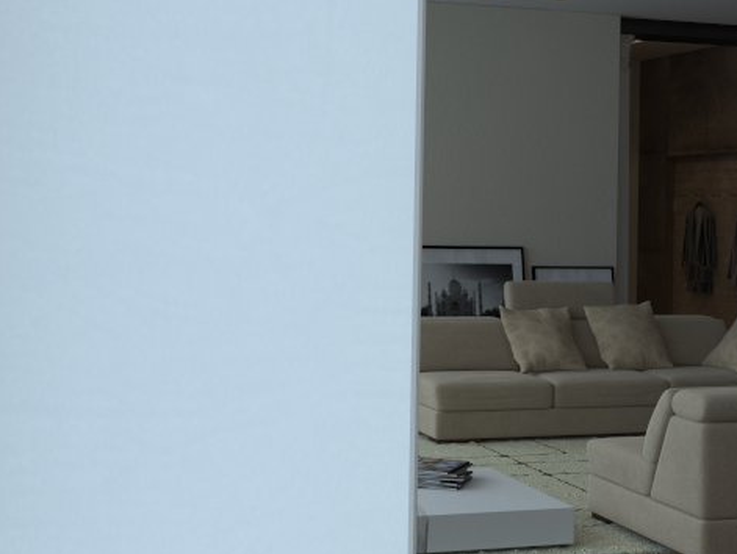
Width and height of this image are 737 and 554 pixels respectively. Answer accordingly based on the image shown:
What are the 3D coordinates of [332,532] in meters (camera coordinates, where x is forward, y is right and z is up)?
(0.65, -0.02, -0.12)

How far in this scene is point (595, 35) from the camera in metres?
10.9

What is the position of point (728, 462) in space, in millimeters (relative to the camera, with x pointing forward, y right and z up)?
(5467, 1407, -722)

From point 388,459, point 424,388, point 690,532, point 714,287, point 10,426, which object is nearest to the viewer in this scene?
point 10,426

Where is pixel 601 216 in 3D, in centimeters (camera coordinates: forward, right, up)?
(1097, 185, 48)

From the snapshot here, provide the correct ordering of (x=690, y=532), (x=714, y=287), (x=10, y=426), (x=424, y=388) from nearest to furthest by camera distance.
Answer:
(x=10, y=426) → (x=690, y=532) → (x=424, y=388) → (x=714, y=287)

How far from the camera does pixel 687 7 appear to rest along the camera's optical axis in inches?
412

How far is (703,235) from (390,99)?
12942mm

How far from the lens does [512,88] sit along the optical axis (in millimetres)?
10686

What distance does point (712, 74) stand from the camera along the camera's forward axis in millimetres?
12933

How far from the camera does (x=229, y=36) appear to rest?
2.05 ft

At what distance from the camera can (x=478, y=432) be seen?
8.35 metres

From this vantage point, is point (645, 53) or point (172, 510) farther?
point (645, 53)

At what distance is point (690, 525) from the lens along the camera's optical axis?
5527 millimetres

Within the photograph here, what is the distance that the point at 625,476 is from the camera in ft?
19.8

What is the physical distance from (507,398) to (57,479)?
7.85m

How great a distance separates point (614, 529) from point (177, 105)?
577cm

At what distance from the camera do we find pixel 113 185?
0.61 m

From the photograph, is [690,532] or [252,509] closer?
[252,509]

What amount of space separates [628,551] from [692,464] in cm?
50

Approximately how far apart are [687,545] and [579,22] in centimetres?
612

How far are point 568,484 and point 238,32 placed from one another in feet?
22.0

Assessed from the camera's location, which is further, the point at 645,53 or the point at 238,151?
the point at 645,53
